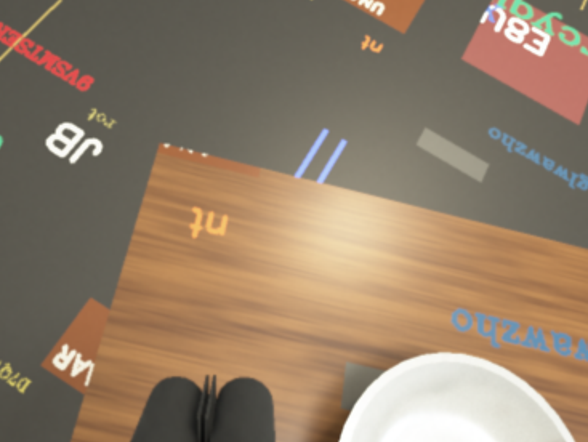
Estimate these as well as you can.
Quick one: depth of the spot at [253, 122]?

26.6cm

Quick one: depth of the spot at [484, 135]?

29.4cm

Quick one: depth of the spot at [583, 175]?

29.9cm

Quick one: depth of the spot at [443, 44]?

31.0cm

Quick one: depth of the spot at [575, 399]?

25.5cm

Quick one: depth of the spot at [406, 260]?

25.9cm

